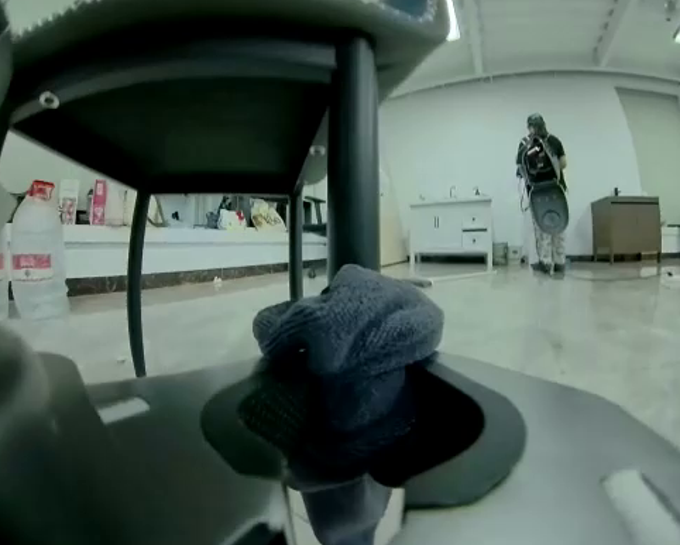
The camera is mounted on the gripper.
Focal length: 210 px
1. How far away does point column 440, row 67 sit from the point where this was shot? [m]
It's roughly 2.09 m from the lens.
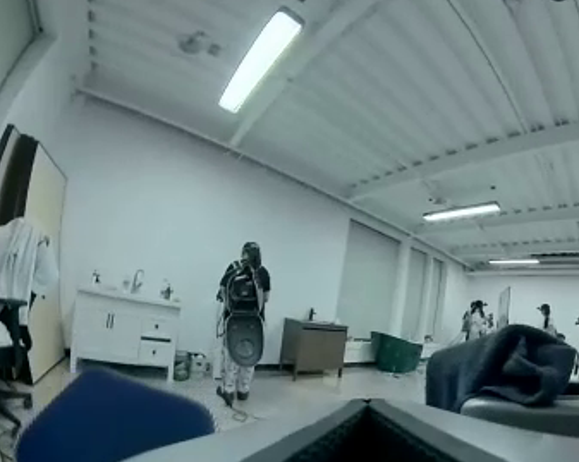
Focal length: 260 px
2. How far away does point column 538, row 162 sit from the point where this was shot? [m]
It's roughly 2.10 m from the lens.
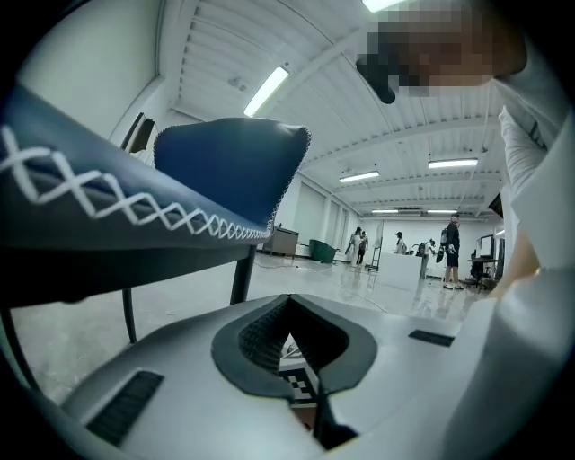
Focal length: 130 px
3. How far away does point column 313, row 290 sit from the point where this was shot? [m]
It's roughly 1.27 m from the lens.
